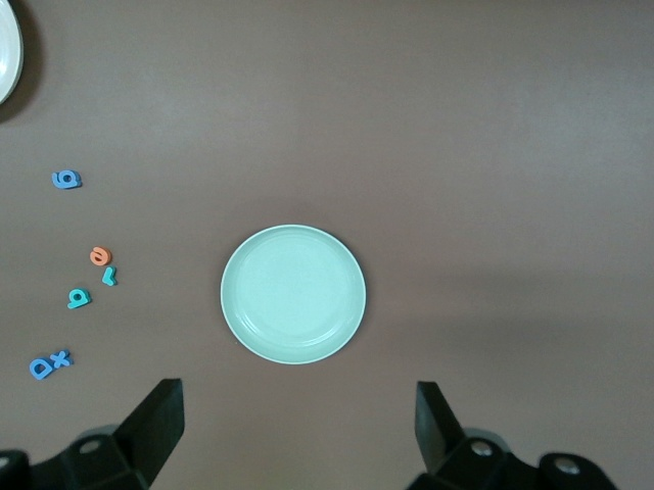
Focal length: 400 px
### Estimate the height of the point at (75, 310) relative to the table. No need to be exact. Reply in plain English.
Its height is 0 in.

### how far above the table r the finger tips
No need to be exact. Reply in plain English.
The tips are 15 in up.

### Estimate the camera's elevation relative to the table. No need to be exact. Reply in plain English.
The camera is at 21 in.

